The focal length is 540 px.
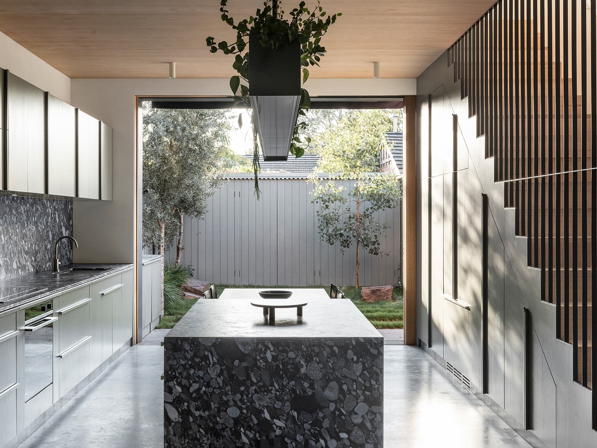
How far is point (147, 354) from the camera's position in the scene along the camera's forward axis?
17.3ft

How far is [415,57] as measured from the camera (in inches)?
198

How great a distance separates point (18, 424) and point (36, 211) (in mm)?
2193

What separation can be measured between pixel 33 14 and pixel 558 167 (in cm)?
362

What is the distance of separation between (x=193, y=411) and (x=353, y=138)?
6.77 metres

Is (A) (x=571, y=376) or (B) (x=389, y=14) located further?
(B) (x=389, y=14)

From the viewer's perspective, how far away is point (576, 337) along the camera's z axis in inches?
107

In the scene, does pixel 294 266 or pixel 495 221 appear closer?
pixel 495 221

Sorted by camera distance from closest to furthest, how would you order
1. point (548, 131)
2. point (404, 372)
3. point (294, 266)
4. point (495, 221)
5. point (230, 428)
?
1. point (230, 428)
2. point (548, 131)
3. point (495, 221)
4. point (404, 372)
5. point (294, 266)

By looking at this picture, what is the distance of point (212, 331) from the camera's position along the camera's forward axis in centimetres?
257

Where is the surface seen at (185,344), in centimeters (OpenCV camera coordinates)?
(-52, 55, 244)

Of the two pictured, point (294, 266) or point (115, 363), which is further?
point (294, 266)

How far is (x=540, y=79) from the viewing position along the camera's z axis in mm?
3188

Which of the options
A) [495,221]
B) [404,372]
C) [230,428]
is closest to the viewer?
[230,428]

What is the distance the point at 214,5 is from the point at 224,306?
208 cm

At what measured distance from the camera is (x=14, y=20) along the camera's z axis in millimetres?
3888

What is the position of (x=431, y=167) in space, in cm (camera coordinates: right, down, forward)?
(131, -56, 534)

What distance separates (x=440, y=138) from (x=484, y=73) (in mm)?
1106

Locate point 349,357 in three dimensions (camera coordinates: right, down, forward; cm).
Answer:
(23, 62, 247)

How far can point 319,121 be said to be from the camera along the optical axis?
15.9m

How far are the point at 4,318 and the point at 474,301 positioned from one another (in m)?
3.16

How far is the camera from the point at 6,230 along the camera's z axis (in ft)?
13.3

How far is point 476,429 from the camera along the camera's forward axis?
3.47m
